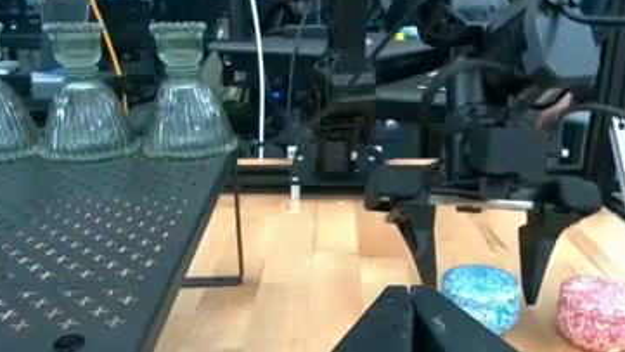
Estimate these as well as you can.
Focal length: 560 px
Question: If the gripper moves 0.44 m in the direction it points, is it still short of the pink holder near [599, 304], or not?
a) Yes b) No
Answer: b

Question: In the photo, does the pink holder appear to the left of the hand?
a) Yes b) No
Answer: b

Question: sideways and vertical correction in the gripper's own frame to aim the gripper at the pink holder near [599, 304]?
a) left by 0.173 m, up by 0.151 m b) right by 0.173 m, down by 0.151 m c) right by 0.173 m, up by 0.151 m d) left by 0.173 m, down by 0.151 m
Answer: b

